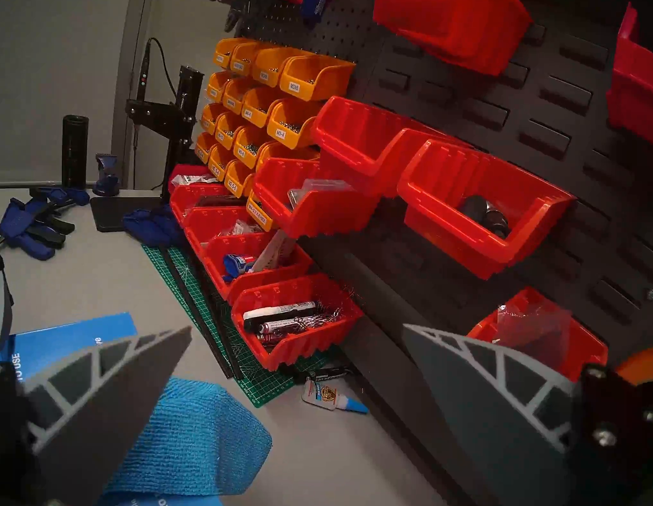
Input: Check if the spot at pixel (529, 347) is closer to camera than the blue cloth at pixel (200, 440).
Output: No
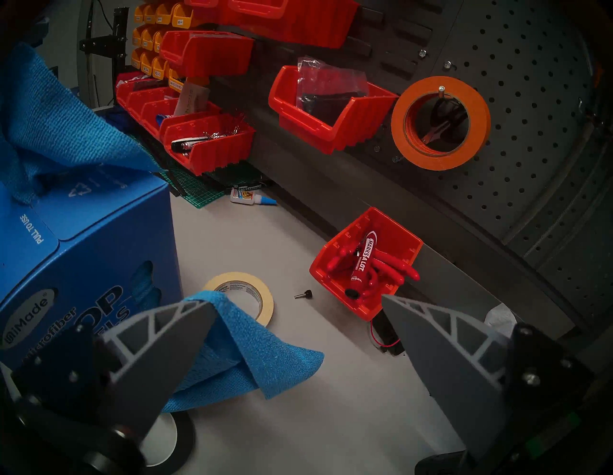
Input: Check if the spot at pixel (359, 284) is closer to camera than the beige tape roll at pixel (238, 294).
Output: Yes
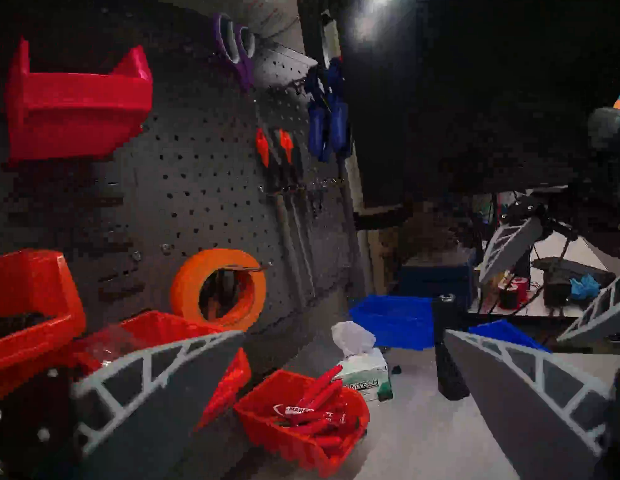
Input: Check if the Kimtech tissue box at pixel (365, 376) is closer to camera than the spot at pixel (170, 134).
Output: No
